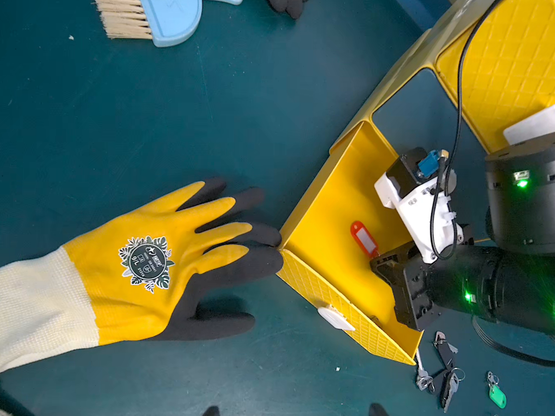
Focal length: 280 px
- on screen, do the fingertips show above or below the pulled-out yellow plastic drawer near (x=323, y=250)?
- Below
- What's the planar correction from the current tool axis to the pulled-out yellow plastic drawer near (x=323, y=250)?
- 3.3 cm right, 6.1 cm down
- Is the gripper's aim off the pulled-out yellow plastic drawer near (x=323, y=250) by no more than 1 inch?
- No
